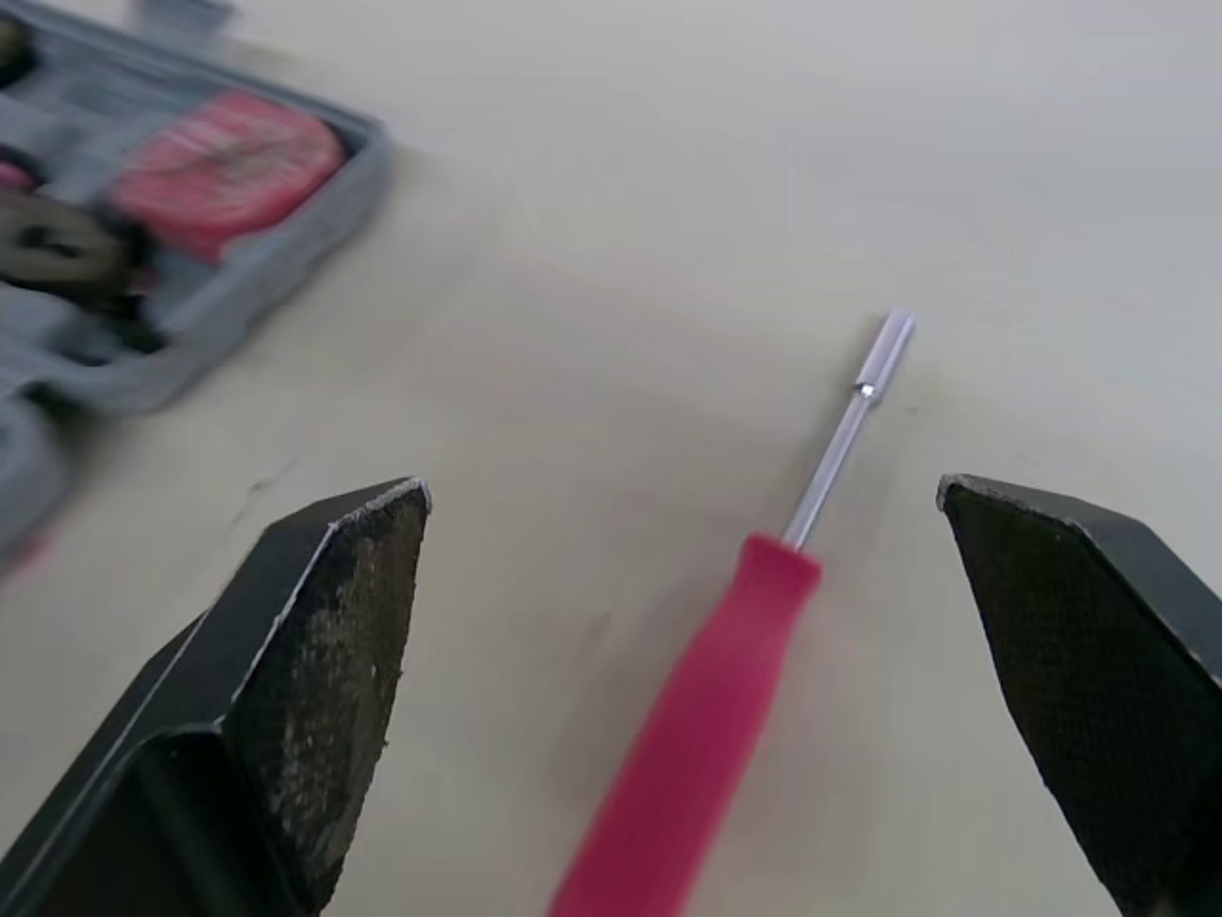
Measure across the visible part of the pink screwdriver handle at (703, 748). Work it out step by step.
Real size ≈ 2.0 cm
Edges: (647, 720), (744, 769)
Apparent size = √((744 - 647)² + (769 - 720)²) = 109 px
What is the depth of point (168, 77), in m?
0.256
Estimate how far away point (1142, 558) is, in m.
0.068
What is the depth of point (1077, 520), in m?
0.075
